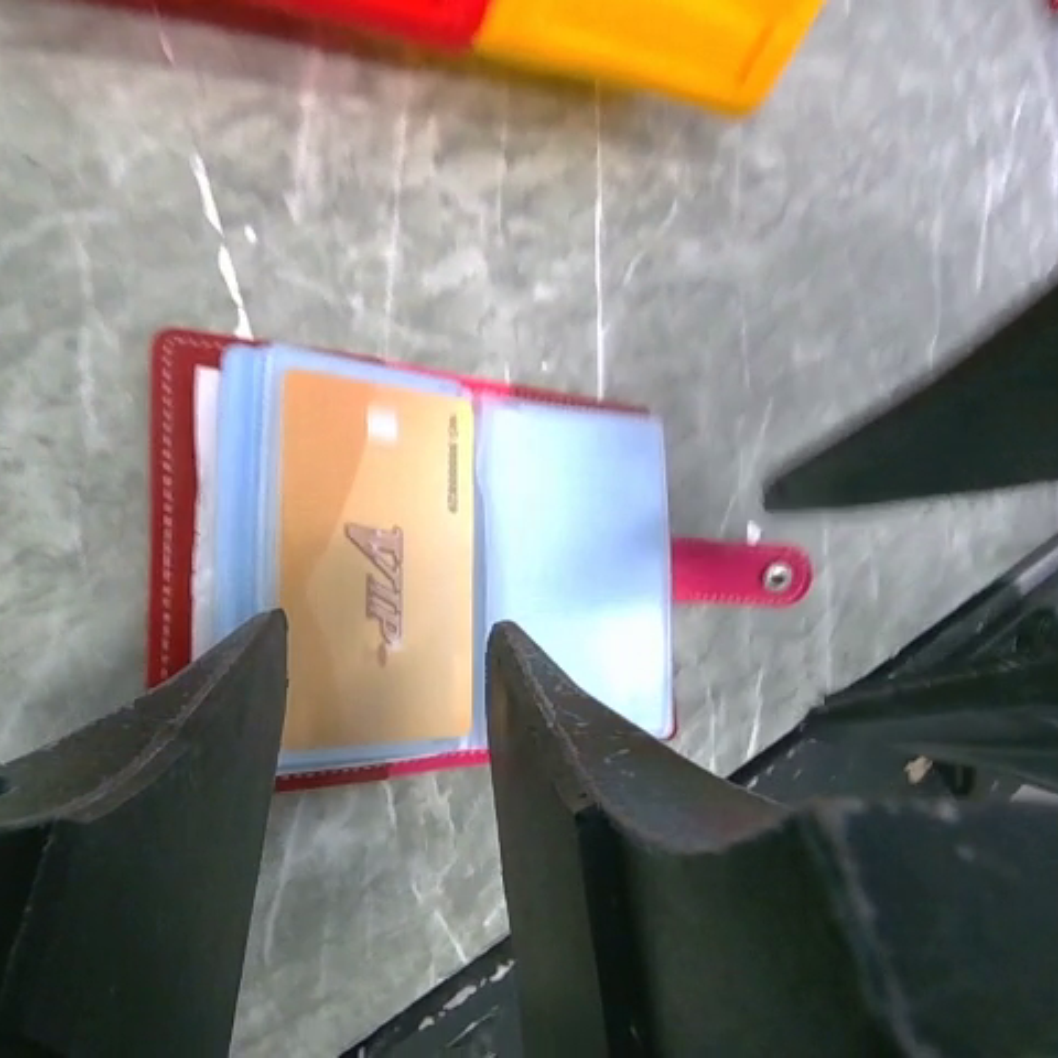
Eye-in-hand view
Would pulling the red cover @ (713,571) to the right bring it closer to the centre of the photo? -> no
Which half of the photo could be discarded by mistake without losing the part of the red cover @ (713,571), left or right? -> left
